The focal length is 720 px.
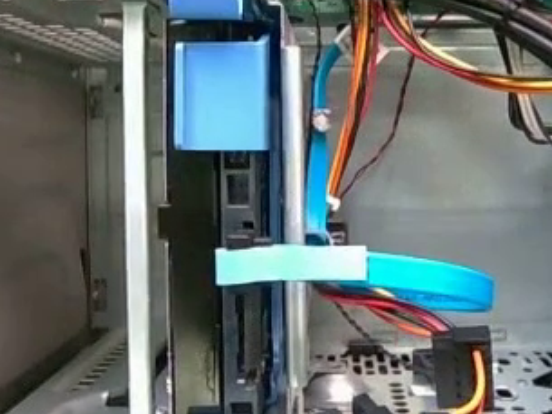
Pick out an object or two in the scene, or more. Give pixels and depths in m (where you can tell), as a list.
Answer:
- metal cage (51, 24): 0.215 m
- blue flat cable (397, 275)
- disk (196, 340): 0.182 m

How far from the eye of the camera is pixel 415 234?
326mm

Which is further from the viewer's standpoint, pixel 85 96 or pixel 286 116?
pixel 85 96

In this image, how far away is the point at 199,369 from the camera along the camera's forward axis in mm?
183

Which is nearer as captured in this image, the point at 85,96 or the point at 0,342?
the point at 0,342

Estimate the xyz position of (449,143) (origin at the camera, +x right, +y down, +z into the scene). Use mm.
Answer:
(80, -29, 323)

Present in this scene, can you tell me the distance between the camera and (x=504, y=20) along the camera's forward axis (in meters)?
0.241

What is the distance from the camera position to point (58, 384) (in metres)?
0.234

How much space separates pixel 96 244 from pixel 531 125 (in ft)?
0.648

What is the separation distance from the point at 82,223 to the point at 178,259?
15.6cm

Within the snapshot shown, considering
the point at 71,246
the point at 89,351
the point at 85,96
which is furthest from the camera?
the point at 85,96

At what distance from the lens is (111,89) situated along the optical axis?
33.1 cm

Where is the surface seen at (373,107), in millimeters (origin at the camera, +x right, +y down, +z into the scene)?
(45, -46, 324)

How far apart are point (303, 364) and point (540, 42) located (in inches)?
5.38

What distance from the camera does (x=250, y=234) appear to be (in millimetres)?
179

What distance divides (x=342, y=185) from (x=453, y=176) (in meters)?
0.051

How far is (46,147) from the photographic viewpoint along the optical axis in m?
0.283

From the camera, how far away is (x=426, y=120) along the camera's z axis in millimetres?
323
